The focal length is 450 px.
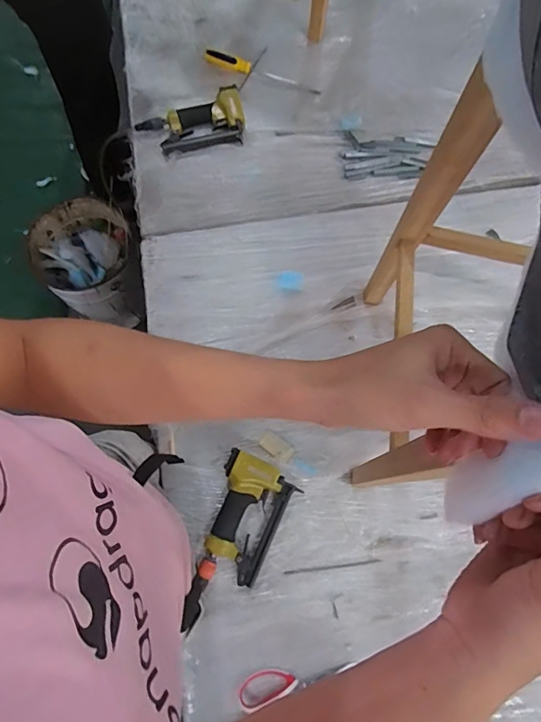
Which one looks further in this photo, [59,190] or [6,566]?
[59,190]

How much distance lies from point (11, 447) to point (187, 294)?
0.676m

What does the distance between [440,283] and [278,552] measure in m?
0.612

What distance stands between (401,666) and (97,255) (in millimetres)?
1305

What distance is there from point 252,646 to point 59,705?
24.59 inches

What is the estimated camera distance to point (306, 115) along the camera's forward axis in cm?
102.4

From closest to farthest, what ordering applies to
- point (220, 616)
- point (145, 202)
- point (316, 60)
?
point (220, 616) → point (145, 202) → point (316, 60)

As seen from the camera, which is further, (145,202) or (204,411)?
(145,202)

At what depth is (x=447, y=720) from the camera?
249 mm

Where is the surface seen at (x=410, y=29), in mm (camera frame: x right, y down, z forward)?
(356, -838, 1148)

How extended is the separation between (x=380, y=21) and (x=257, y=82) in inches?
14.89

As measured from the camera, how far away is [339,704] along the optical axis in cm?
29.5

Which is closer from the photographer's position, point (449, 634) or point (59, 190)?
point (449, 634)

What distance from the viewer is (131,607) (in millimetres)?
317

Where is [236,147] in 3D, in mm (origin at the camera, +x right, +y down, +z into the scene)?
(-75, -471, 1001)

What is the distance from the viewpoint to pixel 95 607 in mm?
265

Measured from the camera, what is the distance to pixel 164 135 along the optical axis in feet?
3.279

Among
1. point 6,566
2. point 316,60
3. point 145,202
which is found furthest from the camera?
point 316,60

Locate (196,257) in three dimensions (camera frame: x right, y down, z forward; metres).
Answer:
(-0.151, -0.211, 0.924)

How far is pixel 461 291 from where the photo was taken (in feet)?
3.022

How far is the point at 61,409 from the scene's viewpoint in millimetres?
334

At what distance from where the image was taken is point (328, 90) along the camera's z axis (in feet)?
3.502

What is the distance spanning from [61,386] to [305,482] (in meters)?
0.567
